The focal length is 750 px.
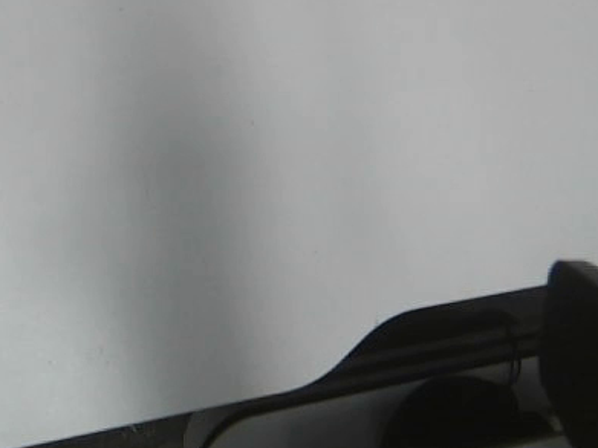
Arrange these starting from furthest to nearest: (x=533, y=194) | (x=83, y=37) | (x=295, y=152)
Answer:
(x=533, y=194)
(x=295, y=152)
(x=83, y=37)

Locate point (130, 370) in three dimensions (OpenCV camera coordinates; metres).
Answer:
(-0.069, 0.060, 0.316)

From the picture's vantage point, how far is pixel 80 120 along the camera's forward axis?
0.305m

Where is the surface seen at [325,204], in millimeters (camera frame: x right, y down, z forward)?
(11, -9, 332)

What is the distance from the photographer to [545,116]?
0.353 metres

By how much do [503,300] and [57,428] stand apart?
8.03 inches

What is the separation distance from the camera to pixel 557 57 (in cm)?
35.2

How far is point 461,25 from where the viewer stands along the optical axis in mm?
340

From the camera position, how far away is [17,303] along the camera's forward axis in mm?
304

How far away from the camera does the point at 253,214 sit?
0.325m

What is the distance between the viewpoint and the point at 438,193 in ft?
1.128

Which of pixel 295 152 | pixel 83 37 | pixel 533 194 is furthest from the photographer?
pixel 533 194

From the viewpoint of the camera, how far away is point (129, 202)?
312 mm

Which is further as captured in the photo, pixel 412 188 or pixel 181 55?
pixel 412 188

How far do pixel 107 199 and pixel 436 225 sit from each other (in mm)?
145

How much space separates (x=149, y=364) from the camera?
12.49 inches

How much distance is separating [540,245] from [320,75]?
0.128 meters

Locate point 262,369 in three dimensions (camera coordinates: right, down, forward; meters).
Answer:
(-0.016, 0.061, 0.329)

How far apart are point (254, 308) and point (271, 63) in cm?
10.6

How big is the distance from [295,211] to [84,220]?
8.9cm

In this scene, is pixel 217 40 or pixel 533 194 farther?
pixel 533 194

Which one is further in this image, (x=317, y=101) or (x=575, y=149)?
(x=575, y=149)

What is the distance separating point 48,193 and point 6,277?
37mm
